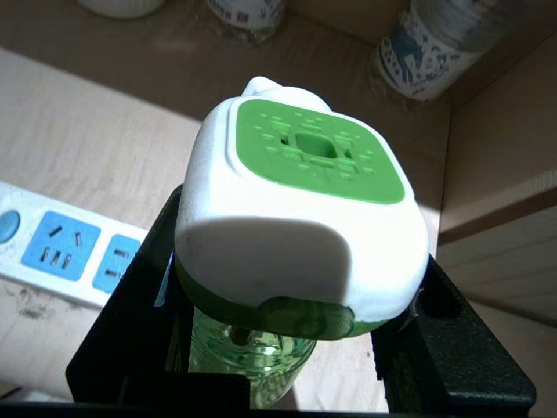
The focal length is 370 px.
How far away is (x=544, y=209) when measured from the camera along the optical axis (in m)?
0.23

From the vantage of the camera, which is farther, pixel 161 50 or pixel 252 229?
pixel 161 50

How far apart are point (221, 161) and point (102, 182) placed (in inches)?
9.01

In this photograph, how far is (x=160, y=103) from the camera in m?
0.30

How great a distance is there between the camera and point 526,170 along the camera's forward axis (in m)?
0.25

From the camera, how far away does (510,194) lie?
0.26 m

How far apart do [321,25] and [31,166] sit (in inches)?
10.89

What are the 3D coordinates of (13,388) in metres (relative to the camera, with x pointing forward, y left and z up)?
(0.214, 0.161, -0.109)

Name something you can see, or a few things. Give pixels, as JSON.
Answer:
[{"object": "clear green bottle", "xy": [246, 355]}, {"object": "power strip", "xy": [31, 238]}]

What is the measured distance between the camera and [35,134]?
273 mm

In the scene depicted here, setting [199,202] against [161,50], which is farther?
[161,50]

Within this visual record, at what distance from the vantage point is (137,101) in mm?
300

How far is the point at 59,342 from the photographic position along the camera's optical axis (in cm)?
22.2

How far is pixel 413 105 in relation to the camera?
0.34 m

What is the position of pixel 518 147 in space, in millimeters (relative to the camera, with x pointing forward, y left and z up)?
(267, -162, 41)

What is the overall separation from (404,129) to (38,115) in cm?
30.8

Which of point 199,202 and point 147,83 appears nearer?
point 199,202

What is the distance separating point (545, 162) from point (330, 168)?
0.22 metres
